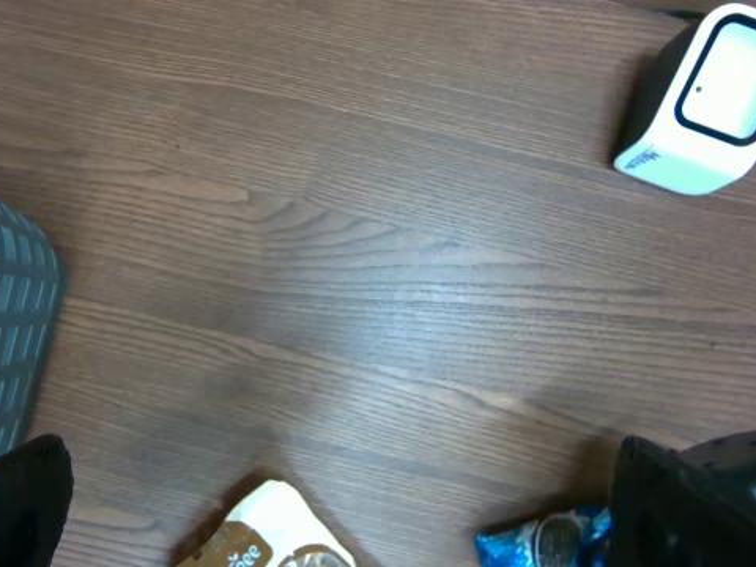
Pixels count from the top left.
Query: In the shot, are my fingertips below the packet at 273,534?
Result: No.
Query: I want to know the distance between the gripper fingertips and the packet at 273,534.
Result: 345 mm.
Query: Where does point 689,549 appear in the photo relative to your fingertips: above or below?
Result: Below.
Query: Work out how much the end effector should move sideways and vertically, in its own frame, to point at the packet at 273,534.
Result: 47 mm to the left / 277 mm down.
